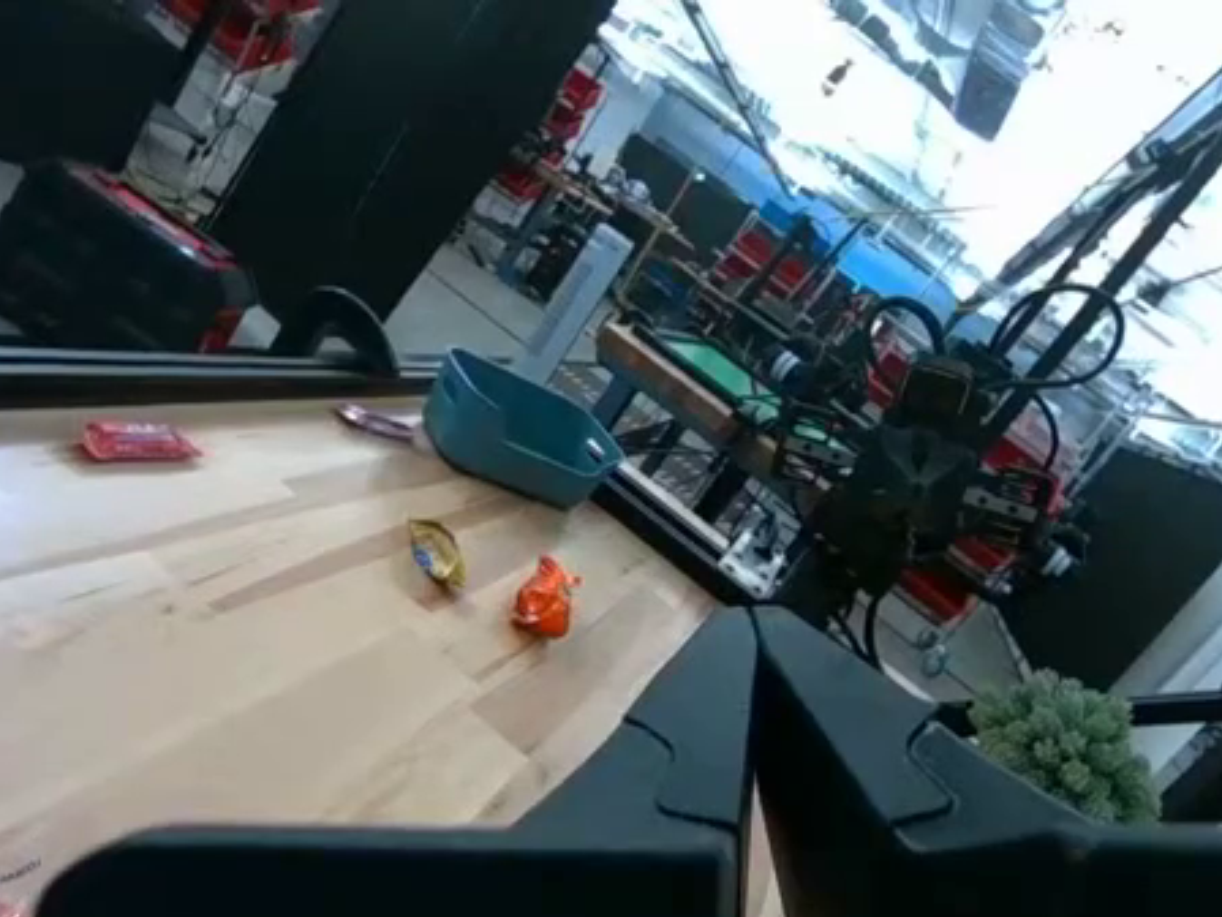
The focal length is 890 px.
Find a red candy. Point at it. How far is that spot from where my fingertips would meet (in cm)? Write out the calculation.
Where the fingertips would meet: pixel (759, 652), depth ~ 11.0 cm
Red candy: pixel (118, 439), depth ~ 41.0 cm
Ahead = object depth - fingertip depth = 41.0 - 11.0 = 30.0 cm
Right of the fingertips ~ -27.2 cm
Down from the fingertips ~ -4.7 cm
Straight-line distance = sqrt(ahead**2 + right**2 + down**2) = sqrt(30.0**2 + (-27.2)**2 + (-4.7)**2) = 40.8 cm
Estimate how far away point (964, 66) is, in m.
4.496
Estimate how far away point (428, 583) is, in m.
0.494
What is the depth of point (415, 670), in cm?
41.7
